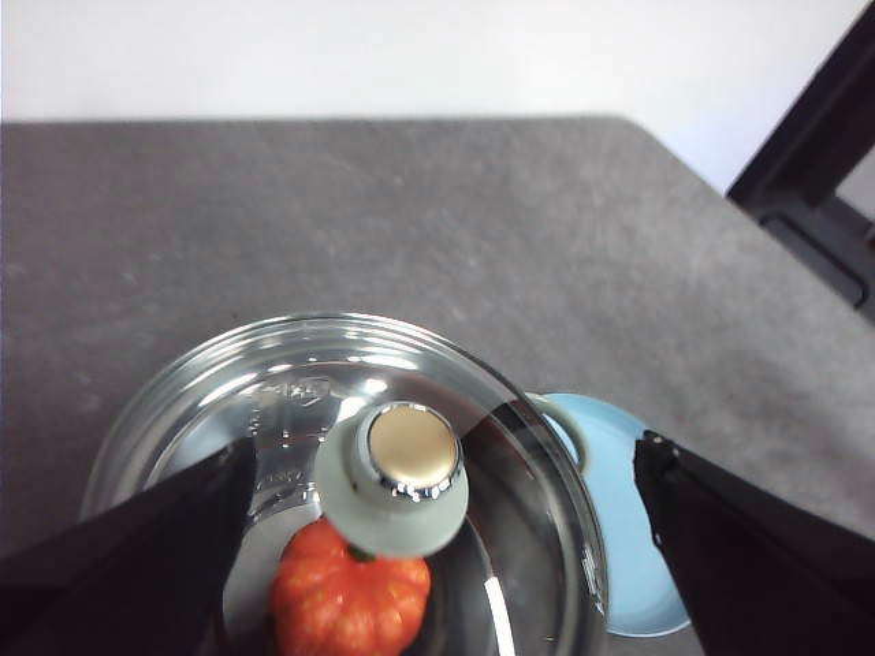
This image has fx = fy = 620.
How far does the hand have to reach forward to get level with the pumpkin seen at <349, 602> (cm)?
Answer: 11.6 centimetres
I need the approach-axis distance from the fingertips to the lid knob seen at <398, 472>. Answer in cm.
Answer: 9.9 centimetres
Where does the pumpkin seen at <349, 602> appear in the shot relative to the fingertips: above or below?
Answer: Below
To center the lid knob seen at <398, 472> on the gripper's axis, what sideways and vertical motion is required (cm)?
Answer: Left by 2.0 centimetres / down by 7.0 centimetres
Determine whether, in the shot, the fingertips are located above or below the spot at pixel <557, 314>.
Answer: Below
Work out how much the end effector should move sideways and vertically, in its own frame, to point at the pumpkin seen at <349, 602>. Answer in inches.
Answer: Left by 1.8 inches / down by 6.0 inches
